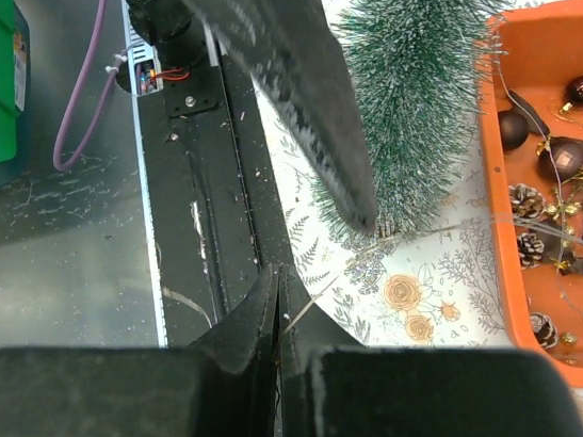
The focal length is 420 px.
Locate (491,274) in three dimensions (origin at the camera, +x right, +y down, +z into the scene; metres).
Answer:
(0.223, 0.062, 0.467)

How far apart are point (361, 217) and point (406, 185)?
0.283 meters

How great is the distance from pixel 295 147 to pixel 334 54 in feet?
1.435

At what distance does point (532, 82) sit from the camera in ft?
1.702

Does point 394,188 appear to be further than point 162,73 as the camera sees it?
No

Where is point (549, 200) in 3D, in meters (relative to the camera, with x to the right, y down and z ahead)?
(0.294, -0.020, 0.478)

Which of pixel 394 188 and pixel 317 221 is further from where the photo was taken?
pixel 317 221

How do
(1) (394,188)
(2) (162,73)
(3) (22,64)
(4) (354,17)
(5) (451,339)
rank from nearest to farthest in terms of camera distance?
1. (4) (354,17)
2. (1) (394,188)
3. (5) (451,339)
4. (3) (22,64)
5. (2) (162,73)

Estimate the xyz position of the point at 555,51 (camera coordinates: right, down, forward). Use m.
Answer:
(0.302, -0.191, 0.480)

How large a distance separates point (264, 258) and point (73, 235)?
249 mm

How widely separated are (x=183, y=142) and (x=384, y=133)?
0.313 metres

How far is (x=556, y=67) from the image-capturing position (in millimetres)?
499

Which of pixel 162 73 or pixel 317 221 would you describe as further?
pixel 162 73

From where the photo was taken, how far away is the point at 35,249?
0.520 m

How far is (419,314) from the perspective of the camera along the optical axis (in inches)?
18.10

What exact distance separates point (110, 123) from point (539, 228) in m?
0.549

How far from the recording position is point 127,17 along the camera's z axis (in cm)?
63.2

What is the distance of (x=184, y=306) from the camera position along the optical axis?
1.578 feet

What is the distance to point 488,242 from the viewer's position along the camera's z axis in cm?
47.9

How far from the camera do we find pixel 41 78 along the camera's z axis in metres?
0.609

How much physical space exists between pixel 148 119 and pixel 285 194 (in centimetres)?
22.1

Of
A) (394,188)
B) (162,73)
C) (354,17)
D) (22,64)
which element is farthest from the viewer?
(162,73)

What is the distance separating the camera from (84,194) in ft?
1.770
